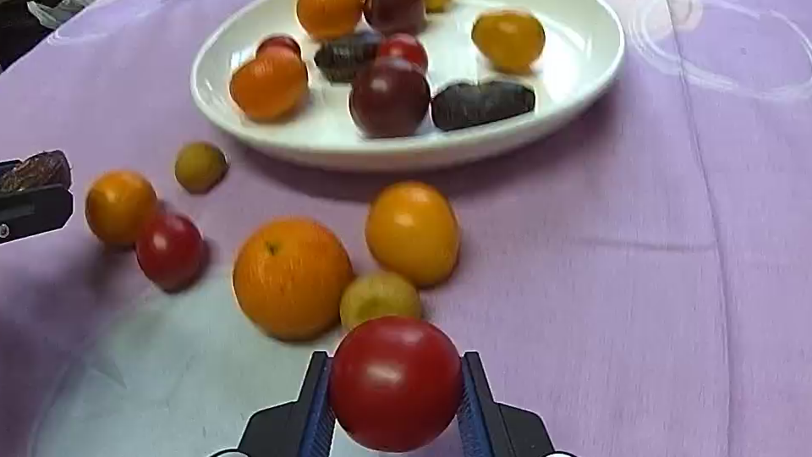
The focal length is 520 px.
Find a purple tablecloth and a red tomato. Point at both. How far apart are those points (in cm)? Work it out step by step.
Purple tablecloth: pixel (776, 253), depth: about 18.3 cm
Red tomato: pixel (395, 384), depth: about 10.1 cm
Offset in the image plane: about 16.6 cm
Depth offset = 18.3 - 10.1 = 8.2 cm
Straight-line distance = sqrt(offset in the image plane^2 + depth offset^2) = sqrt(16.6^2 + 8.2^2) = 18.5 cm
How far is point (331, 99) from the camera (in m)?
0.29
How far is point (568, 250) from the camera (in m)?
0.20
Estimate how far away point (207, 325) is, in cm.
20.0
